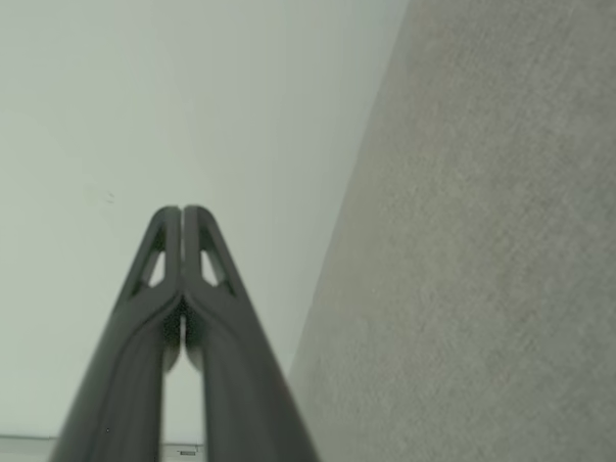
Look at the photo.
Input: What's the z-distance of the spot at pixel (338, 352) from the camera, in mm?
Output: 429mm
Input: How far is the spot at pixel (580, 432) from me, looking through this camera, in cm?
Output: 19.5cm
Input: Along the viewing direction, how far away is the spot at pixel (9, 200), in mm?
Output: 608mm
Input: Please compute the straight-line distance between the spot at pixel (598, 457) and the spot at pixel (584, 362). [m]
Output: 0.030m
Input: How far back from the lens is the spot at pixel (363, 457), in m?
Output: 0.363m
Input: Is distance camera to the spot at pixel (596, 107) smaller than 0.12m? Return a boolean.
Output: false
